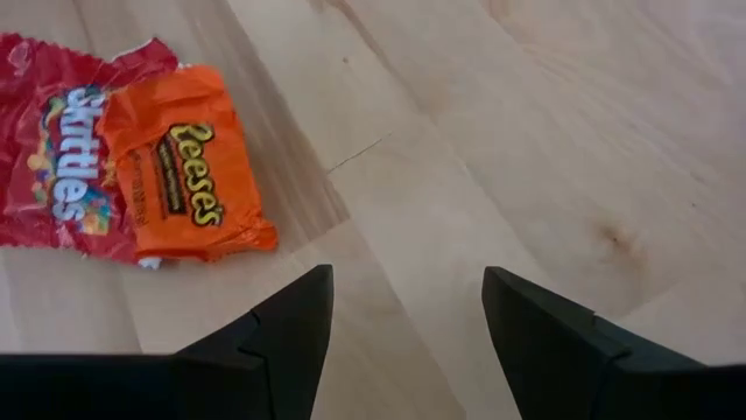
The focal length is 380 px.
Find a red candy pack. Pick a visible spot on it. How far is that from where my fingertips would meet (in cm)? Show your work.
Where the fingertips would meet: pixel (413, 276), depth ≈ 10.9 cm
Red candy pack: pixel (63, 208), depth ≈ 14.0 cm
Forward = object depth - fingertip depth = 14.0 - 10.9 = 3.1 cm
Right of the fingertips ≈ -12.8 cm
Down from the fingertips ≈ -2.0 cm
Straight-line distance = √(forward² + right² + down²) = √(3.1² + (-12.8)² + (-2.0)²) = 13.3 cm
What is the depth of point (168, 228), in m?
0.133
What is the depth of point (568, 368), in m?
0.067
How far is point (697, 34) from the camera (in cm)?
14.1
